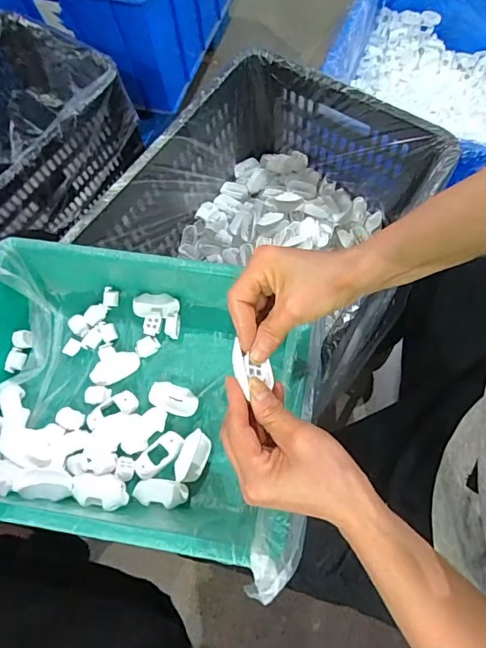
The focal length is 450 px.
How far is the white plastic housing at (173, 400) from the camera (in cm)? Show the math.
Edges: (149, 391), (198, 408)
Real size ≈ 5.5 cm
Size in the image = √((198 − 149)² + (408 − 391)²) = 52 px
Depth = focal length × real size ÷ size in the image = 450 × 5.5 ÷ 52 = 47.6 cm
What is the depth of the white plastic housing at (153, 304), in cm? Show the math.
Edges: (132, 304), (180, 306)
Real size ≈ 5.6 cm
Size in the image = √((180 − 132)² + (306 − 304)²) = 48 px
Depth = focal length × real size ÷ size in the image = 450 × 5.6 ÷ 48 = 52.5 cm
